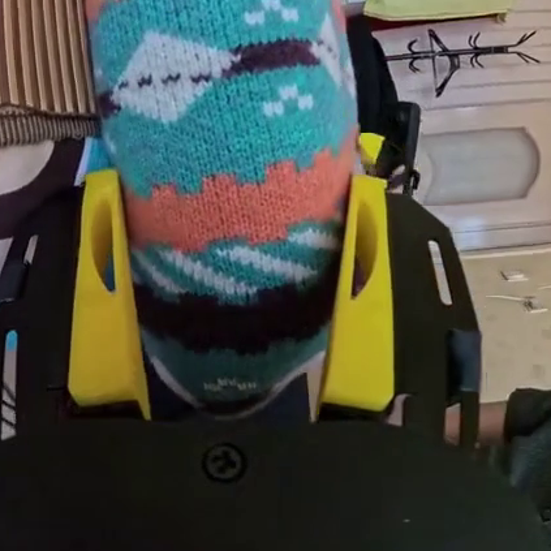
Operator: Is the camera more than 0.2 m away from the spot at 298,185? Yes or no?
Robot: no
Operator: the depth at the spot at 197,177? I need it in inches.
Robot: 3.4 in
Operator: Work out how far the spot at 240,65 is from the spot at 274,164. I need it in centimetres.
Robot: 2.5 cm
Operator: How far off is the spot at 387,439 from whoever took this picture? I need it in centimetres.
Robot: 5.9 cm
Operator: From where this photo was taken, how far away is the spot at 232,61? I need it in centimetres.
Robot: 7.4 cm
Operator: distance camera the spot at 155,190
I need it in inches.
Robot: 3.5 in
